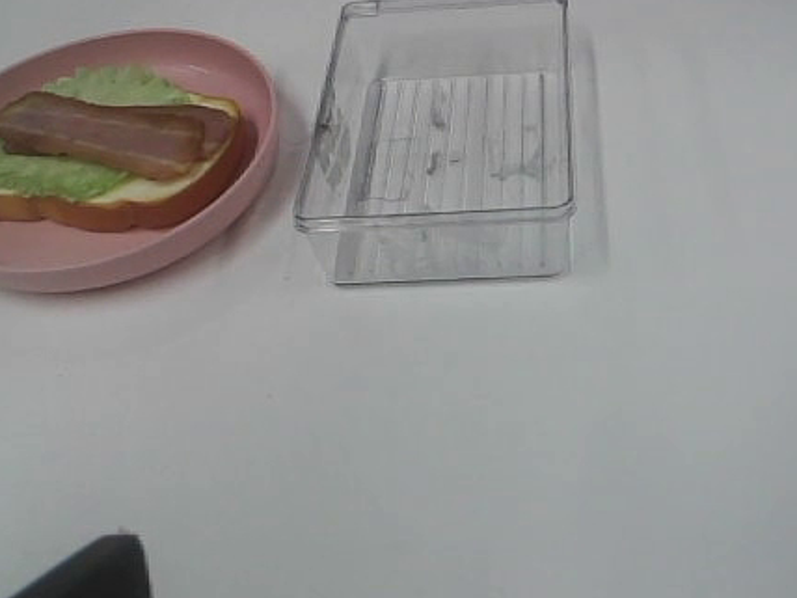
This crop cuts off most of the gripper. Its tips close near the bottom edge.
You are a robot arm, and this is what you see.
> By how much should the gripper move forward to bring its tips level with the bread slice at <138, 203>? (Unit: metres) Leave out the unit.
0.381
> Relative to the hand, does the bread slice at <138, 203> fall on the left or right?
left
